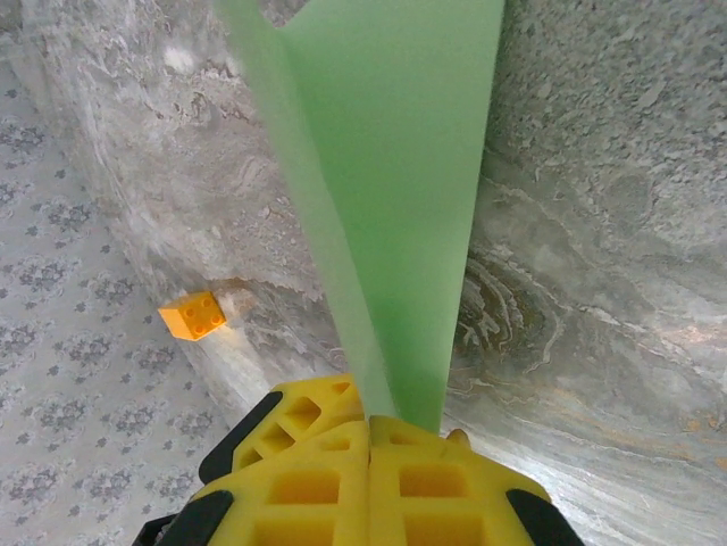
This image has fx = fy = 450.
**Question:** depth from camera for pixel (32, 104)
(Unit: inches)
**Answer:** 23.0 inches

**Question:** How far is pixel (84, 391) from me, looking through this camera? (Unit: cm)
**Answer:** 58.0 centimeters

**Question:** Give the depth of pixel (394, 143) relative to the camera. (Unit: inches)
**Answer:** 5.0 inches

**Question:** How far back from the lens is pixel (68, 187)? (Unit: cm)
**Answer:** 59.4 centimeters

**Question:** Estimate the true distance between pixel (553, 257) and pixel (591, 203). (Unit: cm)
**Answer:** 2.0 centimeters

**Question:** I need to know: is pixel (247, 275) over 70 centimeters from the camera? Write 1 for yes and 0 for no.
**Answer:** 0

